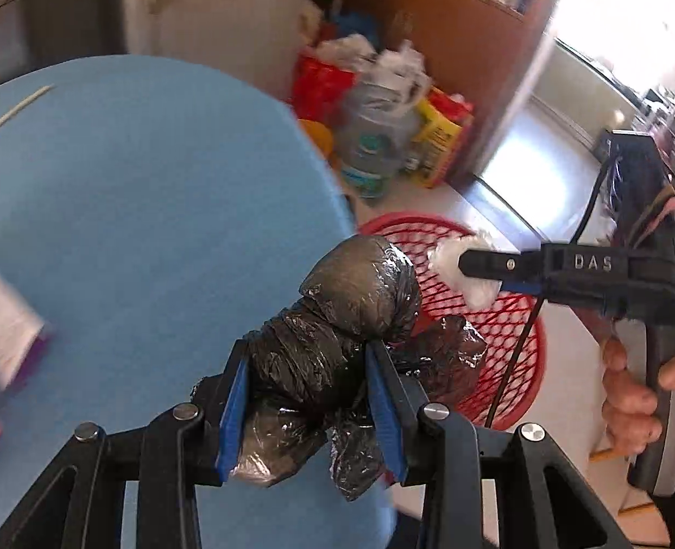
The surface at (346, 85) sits 930 mm from the camera.
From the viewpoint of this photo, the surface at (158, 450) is 57 mm away.
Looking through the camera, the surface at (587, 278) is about 120 mm away.
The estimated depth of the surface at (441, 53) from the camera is 1013 mm.
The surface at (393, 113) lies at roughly 899 mm from the camera.
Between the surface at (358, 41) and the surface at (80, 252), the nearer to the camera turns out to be the surface at (80, 252).
